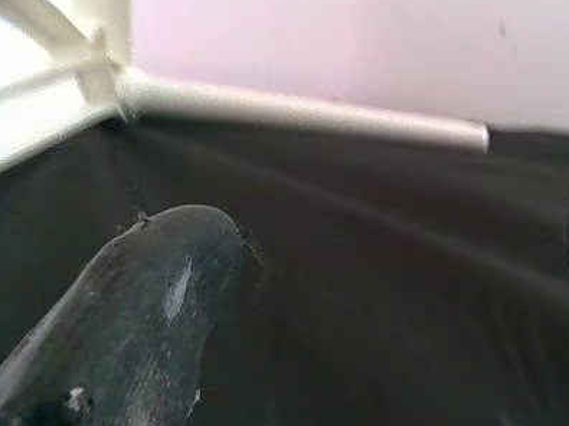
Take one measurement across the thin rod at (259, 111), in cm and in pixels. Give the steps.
True size ~ 35.7 cm
Endpoints: (119, 89), (487, 147)
Size in the image = sqrt((487 - 119)**2 + (147 - 89)**2) = 373 px
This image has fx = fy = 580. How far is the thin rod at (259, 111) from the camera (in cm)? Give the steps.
Depth = focal length * true size / size in the image = 580 * 35.7 / 373 = 55.5 cm
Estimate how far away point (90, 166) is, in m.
0.42
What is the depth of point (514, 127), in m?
0.66
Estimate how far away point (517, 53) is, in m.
0.64
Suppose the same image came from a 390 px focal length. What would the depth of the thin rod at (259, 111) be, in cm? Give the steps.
Depth = focal length * true size / size in the image = 390 * 35.7 / 373 = 37.3 cm
